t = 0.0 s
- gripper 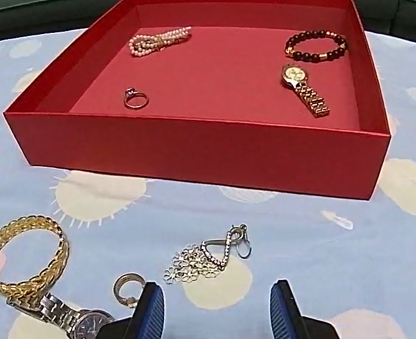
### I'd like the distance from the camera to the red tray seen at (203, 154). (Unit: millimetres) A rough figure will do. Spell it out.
Two hundred eleven millimetres

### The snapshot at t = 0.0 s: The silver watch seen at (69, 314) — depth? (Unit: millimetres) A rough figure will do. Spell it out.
One hundred seventy-one millimetres

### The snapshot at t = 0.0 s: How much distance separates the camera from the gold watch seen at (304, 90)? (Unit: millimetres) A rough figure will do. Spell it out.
Two hundred eighty-three millimetres

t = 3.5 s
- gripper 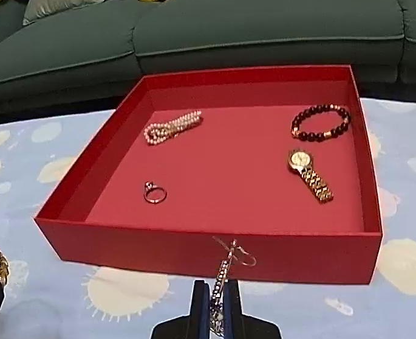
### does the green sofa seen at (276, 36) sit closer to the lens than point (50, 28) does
Yes

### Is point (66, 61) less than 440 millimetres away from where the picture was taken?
No

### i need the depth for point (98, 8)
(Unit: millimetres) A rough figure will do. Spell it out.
One thousand one hundred sixty-seven millimetres

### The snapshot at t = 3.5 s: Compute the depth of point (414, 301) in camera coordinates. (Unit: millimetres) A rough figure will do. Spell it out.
Two hundred millimetres

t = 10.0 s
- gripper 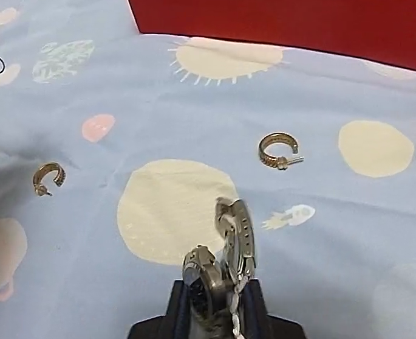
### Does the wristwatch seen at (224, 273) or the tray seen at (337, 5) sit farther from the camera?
The tray

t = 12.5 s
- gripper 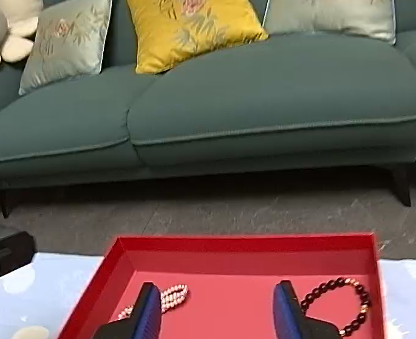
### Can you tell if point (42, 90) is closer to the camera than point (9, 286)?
No

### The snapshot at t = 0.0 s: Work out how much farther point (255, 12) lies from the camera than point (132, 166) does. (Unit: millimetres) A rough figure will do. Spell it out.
One hundred forty-three millimetres

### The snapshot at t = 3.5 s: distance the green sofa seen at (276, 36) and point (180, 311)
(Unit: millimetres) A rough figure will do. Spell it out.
Seven hundred sixty-nine millimetres

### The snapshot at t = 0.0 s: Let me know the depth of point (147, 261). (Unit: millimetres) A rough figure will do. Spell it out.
One hundred ninety-three millimetres

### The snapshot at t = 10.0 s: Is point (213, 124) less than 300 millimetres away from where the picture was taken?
Yes

